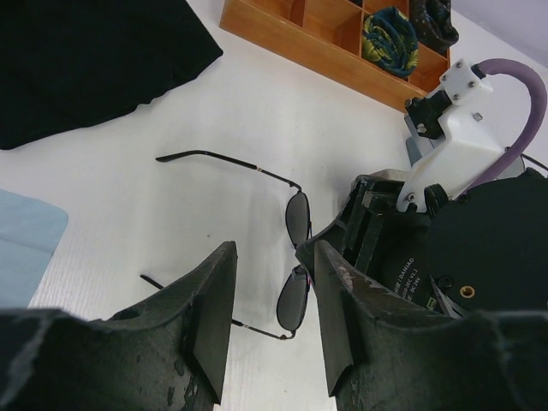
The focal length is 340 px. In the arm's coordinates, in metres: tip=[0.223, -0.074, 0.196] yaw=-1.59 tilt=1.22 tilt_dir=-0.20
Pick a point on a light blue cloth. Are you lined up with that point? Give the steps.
Light blue cloth: pixel (32, 224)
Where the gripper would land if lowered vertically: (188, 279)
Error right in the image ≈ -0.128 m
Error up in the image ≈ 0.040 m
Image right, in the arm's axes = (cos(yaw), sin(yaw)) = (cos(-1.59), sin(-1.59)) = (-0.019, -1.000)
Image up, in the arm's axes = (-sin(yaw), cos(yaw)) = (1.000, -0.019)
Move = error right * image right + error up * image up = -0.128 * (-0.019, -1.000) + 0.040 * (1.000, -0.019) = (0.042, 0.127) m
Target = tip + move = (0.223, -0.074) + (0.042, 0.127) = (0.265, 0.053) m
Length of the move = sqrt(0.042^2 + 0.127^2) = 0.134 m
Lined up (within 0.02 m)? 0.134 >= 0.02, so no
